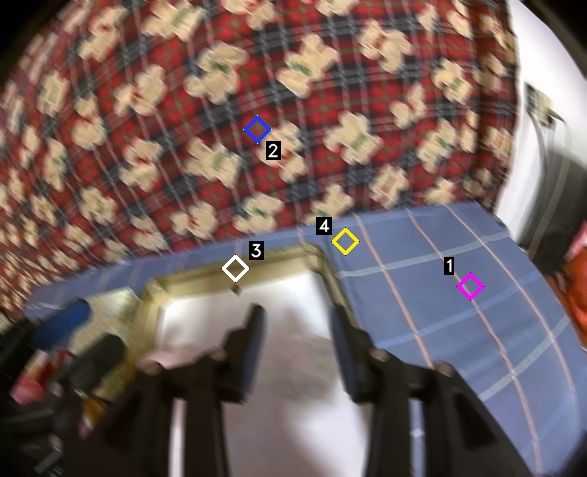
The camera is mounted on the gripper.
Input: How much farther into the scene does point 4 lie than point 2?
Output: 57 mm.
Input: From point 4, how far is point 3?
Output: 149 mm.
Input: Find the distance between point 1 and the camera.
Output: 211 mm.
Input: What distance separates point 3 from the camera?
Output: 232 mm.
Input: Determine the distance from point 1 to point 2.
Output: 322 mm.
